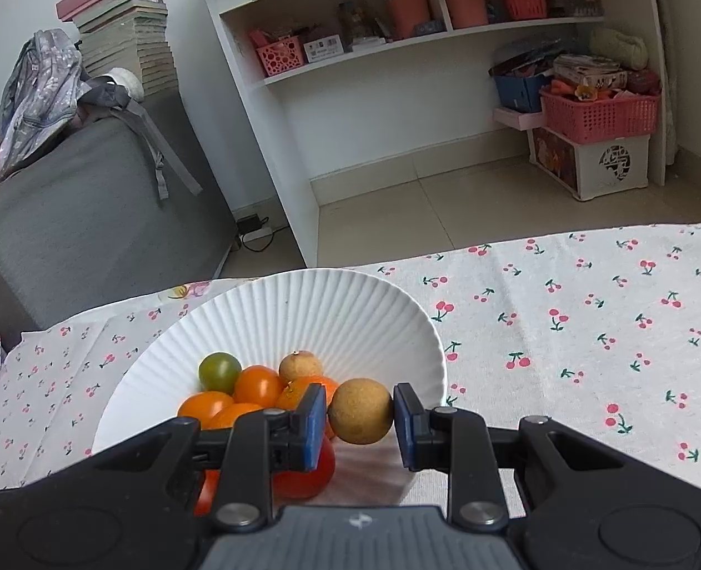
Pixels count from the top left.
What is the distance between the camera and the point at (59, 177)? Use cm. No need to be exact. Just the number.
=> 51
The point at (680, 129) — depth? Use cm. No need to be exact. Just the number.
=> 78
how much further is the point at (360, 192) than the point at (485, 413) from the cam
Use cm. No need to be exact. Just the number.
=> 108
If you measured from the camera, how much farther would the point at (540, 73) be than the point at (694, 318)? Use cm. No need to be exact. Just the number.
=> 69
Estimate the distance from the camera to the point at (700, 208). Use cm. No need to be exact. Just the number.
=> 73
